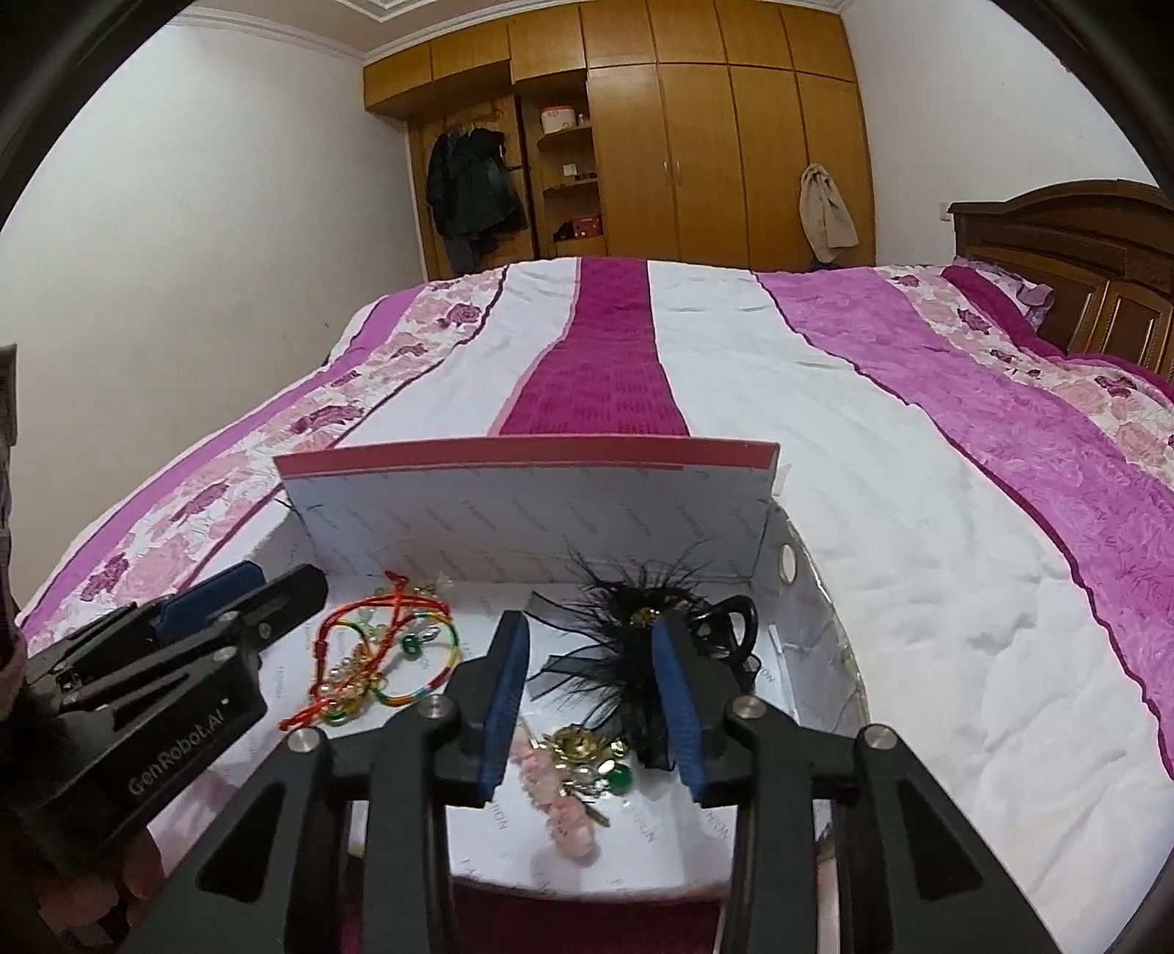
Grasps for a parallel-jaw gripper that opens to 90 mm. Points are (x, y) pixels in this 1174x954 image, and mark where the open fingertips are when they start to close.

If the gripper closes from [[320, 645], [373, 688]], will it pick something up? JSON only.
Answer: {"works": true}

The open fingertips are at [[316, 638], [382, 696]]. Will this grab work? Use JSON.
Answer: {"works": true}

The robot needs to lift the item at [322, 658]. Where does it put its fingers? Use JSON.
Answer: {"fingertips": [[310, 635], [429, 653]]}

